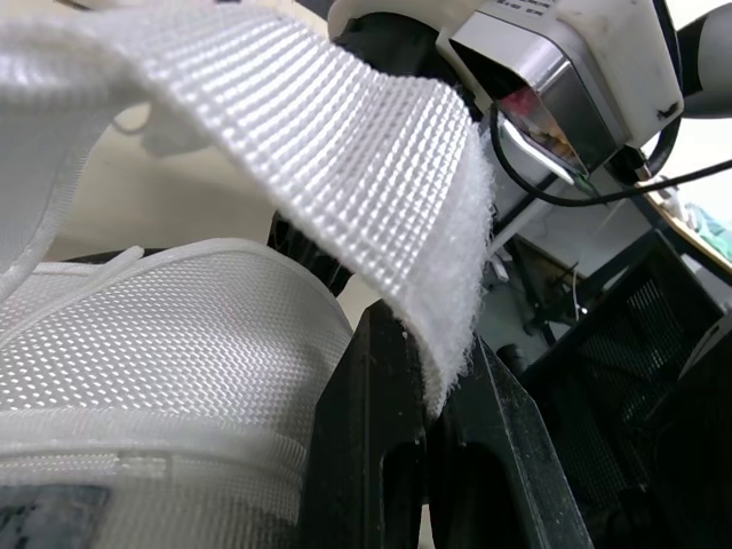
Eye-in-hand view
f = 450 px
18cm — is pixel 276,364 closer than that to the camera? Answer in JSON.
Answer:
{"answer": true}
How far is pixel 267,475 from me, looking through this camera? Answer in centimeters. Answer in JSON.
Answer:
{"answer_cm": 7.4}
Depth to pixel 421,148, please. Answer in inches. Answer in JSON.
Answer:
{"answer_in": 2.5}
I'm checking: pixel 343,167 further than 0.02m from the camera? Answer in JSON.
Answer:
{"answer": true}
